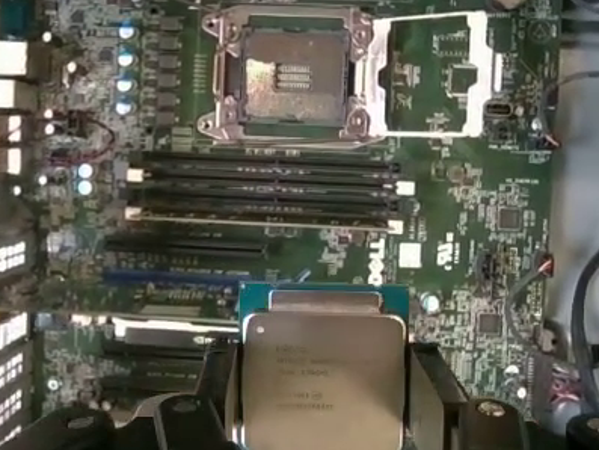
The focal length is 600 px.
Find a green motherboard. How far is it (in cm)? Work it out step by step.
Location: (284, 95)
Edge pixels: (38, 156), (549, 161)
Apparent size = √((549 − 38)² + (161 − 156)²) = 511 px
Physical size ≈ 28.4 cm
Distance from the camera = focal length × physical size ÷ apparent size = 600 × 28.4 ÷ 511 = 33.3 cm
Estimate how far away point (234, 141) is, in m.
0.329
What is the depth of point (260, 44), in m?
0.326
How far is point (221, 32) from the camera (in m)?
0.325
